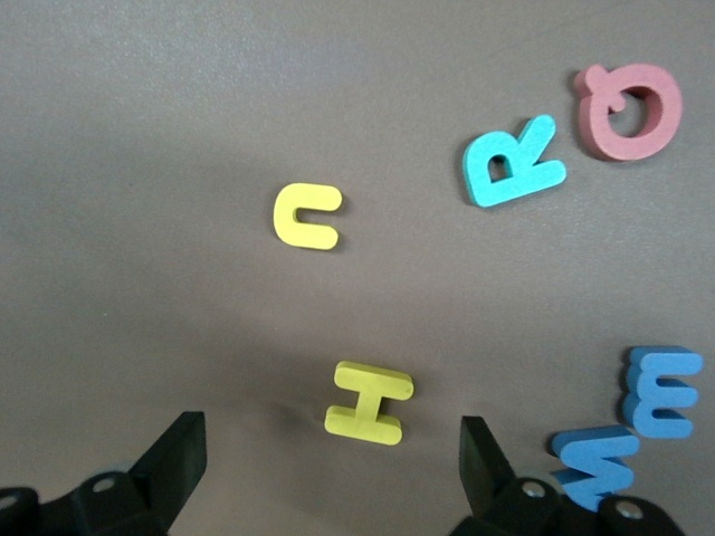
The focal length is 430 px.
Prompt: How far forward until the jaws are level with the blue zigzag letter at column 589, row 451 in inches?
Response: 0.4 inches.

Prompt: What is the Euclidean distance from the gripper fingertips to the pink letter at column 649, row 83 in inches?
Response: 6.7 inches.

Prompt: Should the end effector go left or right so it's aligned with the blue zigzag letter at column 589, row 451?
Response: Right.

